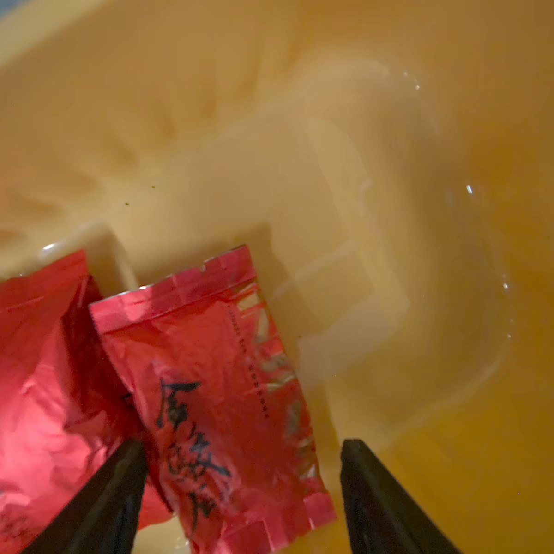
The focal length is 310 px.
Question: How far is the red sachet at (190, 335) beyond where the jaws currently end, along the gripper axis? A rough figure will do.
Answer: 2 cm

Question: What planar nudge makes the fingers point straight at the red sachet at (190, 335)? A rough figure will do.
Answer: 2 cm left, 3 cm up

